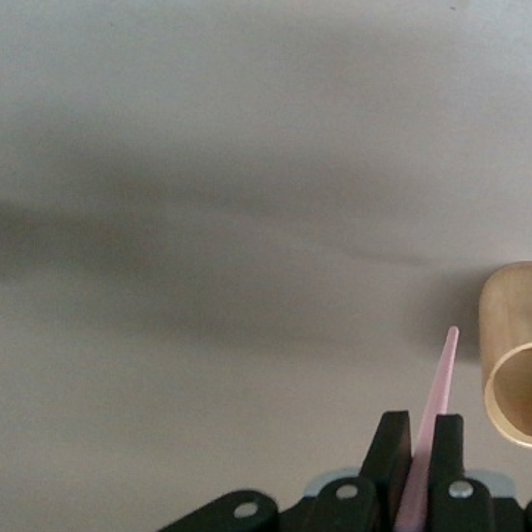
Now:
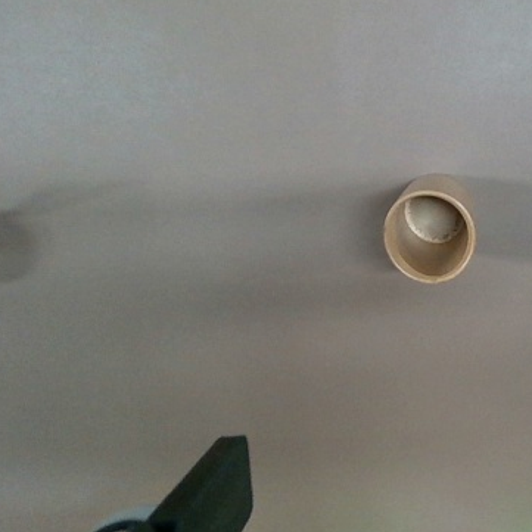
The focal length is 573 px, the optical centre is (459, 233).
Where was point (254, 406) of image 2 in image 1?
[247, 475]
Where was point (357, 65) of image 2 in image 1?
[469, 111]
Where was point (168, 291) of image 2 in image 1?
[162, 334]
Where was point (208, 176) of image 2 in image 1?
[238, 209]
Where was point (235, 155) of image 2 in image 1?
[279, 191]
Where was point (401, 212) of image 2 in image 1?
[497, 330]
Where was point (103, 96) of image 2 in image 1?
[109, 78]
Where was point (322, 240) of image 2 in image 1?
[371, 314]
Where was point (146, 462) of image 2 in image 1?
[104, 510]
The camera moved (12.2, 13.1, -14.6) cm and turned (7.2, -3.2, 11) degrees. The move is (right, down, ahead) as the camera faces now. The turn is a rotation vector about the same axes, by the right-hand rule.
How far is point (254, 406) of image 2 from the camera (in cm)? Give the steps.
Match in image 1: (247, 475)
Lens distortion: small
Without the rotation = (247, 475) rotated by (-7.2, 3.2, -11) degrees = (329, 595)
Shift in y = 595 - 406 = 189 px
Pixels from centre = 595 - 233 = 362 px
Depth = (focal length * move down - pixels from centre * move ahead) / shift = (573 * 13.1 - 362 * (-14.6)) / 189 = (7506.3 - (-5285.2)) / 189 = 12791.5 / 189 = 67.7 cm
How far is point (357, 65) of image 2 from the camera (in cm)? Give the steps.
Match in image 1: (469, 111)
Lens distortion: small
Without the rotation = (469, 111) rotated by (-7.2, 3.2, -11) degrees = (484, 181)
Shift in x = 484 - 357 = 127 px
Pixels from centre = 484 - 459 = 25 px
Depth = (focal length * move right - pixels from centre * move ahead) / shift = (573 * 12.2 - 25 * (-14.6)) / 127 = (6990.6 - (-365)) / 127 = 7355.6 / 127 = 57.9 cm
